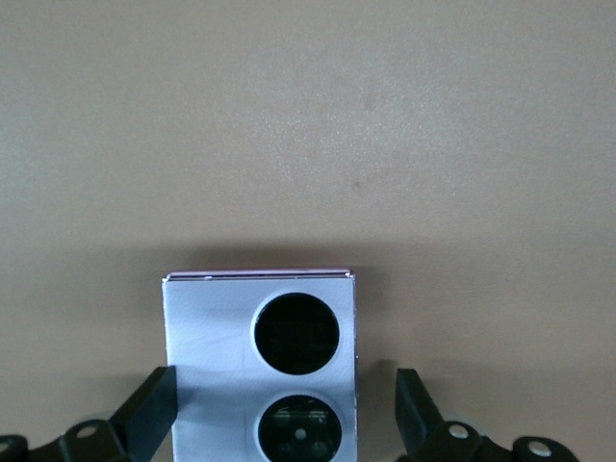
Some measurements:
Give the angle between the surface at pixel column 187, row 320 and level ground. ~2 degrees.
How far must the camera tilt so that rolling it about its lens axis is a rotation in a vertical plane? ~85 degrees.
